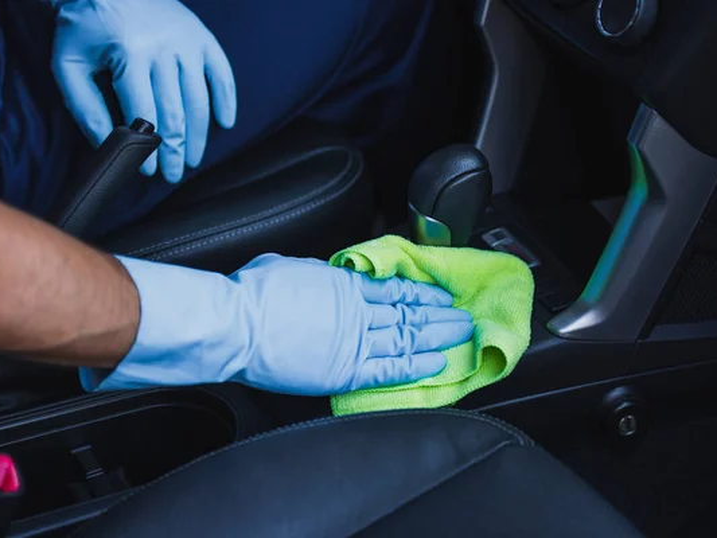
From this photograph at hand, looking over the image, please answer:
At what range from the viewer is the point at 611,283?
1.02m

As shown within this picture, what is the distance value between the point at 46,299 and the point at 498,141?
0.67m

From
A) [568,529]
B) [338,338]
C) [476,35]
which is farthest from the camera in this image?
[476,35]

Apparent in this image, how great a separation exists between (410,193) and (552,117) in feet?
1.15

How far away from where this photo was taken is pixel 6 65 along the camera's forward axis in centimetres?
107

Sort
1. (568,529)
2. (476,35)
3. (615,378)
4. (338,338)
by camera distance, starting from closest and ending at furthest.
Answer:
1. (568,529)
2. (338,338)
3. (615,378)
4. (476,35)

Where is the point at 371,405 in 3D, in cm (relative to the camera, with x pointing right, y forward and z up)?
(1, 91, -13)

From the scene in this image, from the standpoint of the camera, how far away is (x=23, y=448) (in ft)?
3.11

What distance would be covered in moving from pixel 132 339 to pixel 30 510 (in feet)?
1.03

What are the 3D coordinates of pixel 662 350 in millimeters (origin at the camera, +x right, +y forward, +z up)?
(339, 1101, -91)

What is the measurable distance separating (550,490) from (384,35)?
0.74m

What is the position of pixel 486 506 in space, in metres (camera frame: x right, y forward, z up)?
(0.09, 0.72, -0.17)

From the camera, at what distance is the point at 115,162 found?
0.92 metres

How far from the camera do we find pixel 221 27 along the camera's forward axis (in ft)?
3.68

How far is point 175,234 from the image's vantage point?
1.02 metres

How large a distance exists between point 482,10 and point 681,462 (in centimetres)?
63

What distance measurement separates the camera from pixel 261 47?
1.11 meters

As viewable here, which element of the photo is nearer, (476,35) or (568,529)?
(568,529)

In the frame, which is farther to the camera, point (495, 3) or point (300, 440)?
point (495, 3)

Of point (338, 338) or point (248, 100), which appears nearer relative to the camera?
point (338, 338)

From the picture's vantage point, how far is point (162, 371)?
0.84 meters

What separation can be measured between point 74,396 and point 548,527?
50cm

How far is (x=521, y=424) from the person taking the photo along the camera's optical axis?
1060 millimetres
